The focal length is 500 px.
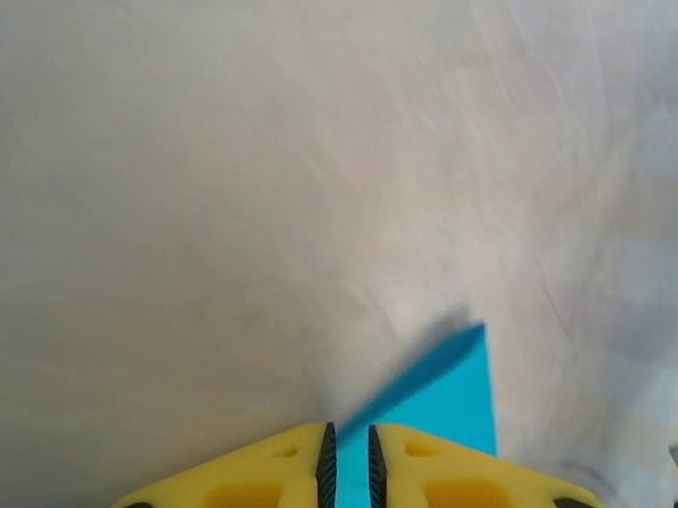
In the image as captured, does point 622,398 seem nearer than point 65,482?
No

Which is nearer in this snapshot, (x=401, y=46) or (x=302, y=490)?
(x=302, y=490)

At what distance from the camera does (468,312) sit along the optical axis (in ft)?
0.405

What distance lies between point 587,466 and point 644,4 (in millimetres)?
185

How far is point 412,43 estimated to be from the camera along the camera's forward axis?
0.094 m

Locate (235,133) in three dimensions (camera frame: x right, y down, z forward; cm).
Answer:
(-1.5, -1.7, 7.2)

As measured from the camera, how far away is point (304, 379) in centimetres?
8.9

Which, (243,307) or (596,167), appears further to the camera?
(596,167)

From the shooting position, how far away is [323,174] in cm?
8.4

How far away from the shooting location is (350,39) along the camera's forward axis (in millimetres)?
84

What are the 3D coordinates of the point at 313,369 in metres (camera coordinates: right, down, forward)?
(-0.005, 0.021, 0.090)

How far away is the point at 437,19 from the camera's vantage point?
9.8 cm

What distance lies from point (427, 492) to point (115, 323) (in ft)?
0.156

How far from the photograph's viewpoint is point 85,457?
65 millimetres

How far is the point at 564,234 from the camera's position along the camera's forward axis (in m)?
0.156

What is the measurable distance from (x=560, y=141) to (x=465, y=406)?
80 mm

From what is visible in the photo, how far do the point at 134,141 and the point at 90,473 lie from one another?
1.73 inches

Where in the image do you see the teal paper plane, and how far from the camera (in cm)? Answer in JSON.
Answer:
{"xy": [442, 393], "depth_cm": 11.6}
